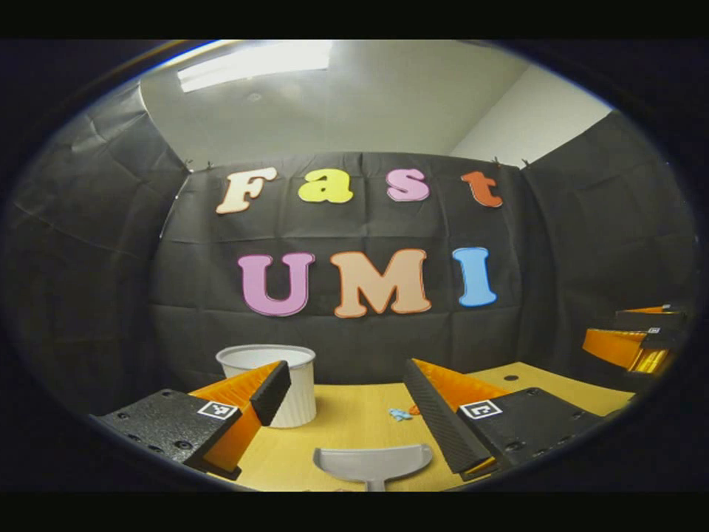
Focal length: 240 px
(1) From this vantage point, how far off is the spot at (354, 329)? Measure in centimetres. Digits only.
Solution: 63.5
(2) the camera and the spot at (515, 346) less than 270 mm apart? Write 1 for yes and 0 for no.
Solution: 0
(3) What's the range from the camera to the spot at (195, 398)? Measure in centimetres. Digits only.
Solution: 6.4
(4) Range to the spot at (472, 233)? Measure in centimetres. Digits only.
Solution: 70.3
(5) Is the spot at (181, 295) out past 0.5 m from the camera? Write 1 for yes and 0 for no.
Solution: 1
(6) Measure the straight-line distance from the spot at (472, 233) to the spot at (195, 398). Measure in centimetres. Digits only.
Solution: 80.4
